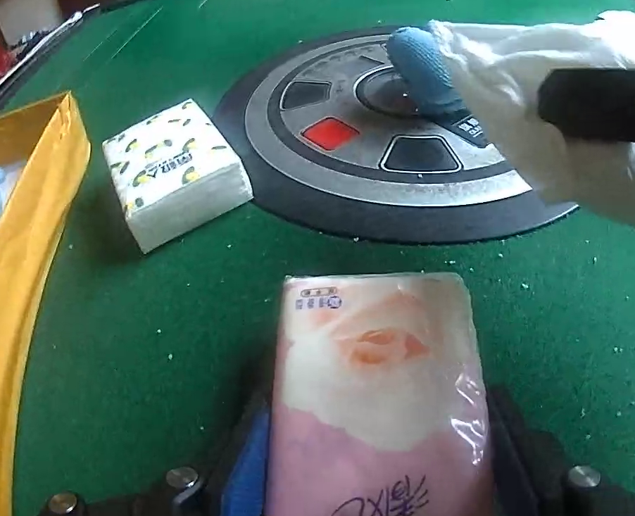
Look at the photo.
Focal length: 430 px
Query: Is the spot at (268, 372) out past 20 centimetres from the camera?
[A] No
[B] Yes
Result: A
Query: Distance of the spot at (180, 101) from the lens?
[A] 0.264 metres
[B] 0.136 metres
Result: A
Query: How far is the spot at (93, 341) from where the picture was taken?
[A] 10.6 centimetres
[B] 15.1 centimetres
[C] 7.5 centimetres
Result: B
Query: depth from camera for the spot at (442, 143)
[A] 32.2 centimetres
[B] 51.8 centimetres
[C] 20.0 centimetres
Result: C
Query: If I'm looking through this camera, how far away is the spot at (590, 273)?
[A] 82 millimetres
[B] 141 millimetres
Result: B
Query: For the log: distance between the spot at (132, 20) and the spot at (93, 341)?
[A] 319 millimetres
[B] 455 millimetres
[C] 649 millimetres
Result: B
